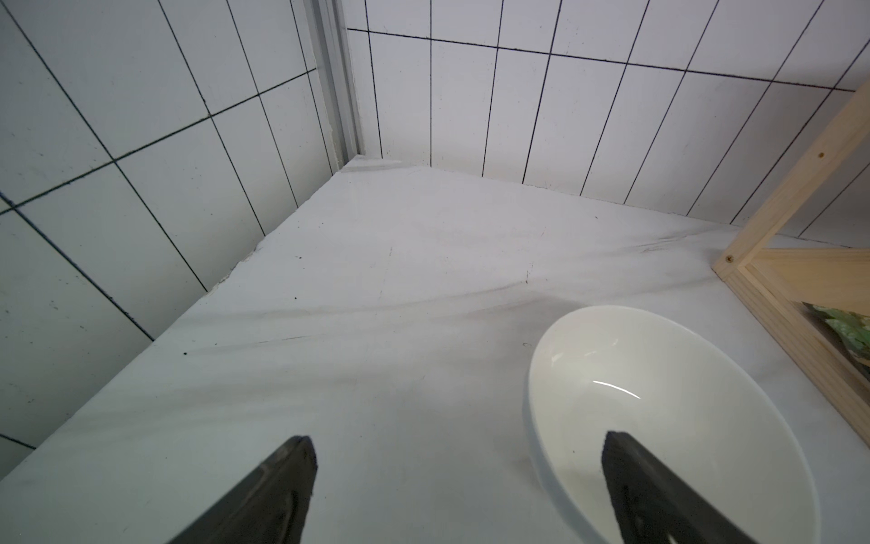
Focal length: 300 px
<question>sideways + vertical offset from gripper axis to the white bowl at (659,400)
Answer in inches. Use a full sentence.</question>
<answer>To line the gripper up with the white bowl at (659,400) in its own frame, it should move 4.7 inches to the right and 2.0 inches down.</answer>
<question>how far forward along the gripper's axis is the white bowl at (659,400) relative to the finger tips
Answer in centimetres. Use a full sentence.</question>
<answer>Projected onto the approach axis, the distance from the fingertips to the white bowl at (659,400) comes to 6.3 centimetres.</answer>
